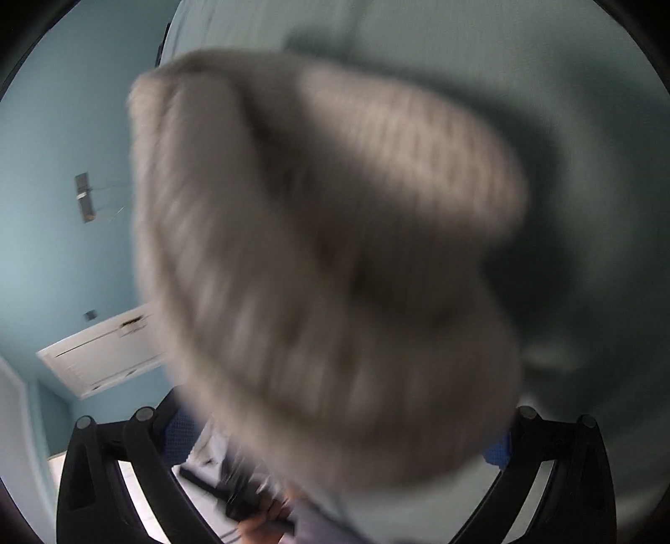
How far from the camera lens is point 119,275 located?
1433mm

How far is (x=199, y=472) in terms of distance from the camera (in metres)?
0.223

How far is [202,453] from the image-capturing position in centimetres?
23.5

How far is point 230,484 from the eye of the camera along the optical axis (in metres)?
0.235
